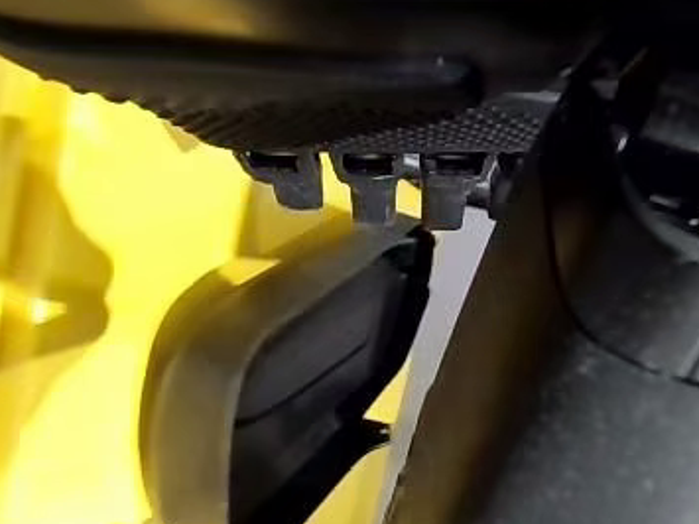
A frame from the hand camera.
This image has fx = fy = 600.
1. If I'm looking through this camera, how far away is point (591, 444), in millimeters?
70 mm
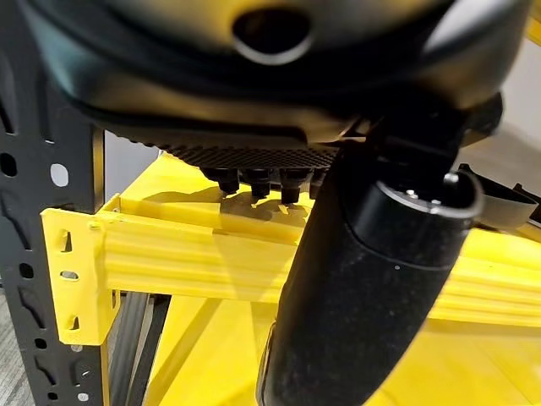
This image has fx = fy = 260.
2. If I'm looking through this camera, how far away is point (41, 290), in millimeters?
154 mm
